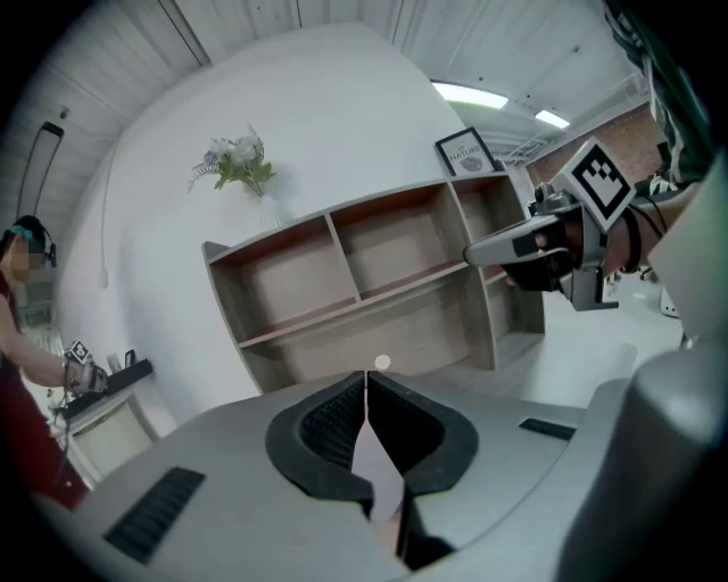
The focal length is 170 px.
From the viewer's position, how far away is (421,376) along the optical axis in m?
0.51

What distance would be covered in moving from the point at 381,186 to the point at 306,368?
0.61m

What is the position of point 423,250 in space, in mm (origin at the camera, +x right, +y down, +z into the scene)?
(179, -116, 501)

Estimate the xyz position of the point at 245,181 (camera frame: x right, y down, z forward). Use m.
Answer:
(-0.299, -0.270, 0.339)

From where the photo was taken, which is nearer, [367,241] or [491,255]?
[491,255]

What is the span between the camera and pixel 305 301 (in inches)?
18.90

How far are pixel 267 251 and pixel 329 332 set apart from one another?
29.1 centimetres

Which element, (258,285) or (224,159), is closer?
(224,159)

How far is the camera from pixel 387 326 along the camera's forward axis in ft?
1.66

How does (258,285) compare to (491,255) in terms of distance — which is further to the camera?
(258,285)

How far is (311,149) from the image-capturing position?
17.93 inches

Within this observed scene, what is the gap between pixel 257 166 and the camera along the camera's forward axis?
344 mm

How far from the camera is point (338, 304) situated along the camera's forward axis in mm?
445

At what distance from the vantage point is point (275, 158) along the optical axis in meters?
0.45

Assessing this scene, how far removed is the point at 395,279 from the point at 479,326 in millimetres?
289

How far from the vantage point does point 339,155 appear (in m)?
0.47

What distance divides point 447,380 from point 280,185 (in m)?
0.78

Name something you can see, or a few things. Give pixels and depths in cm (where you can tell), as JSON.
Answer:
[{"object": "plant", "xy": [239, 164], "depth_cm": 30.7}, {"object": "white wall", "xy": [320, 102]}]
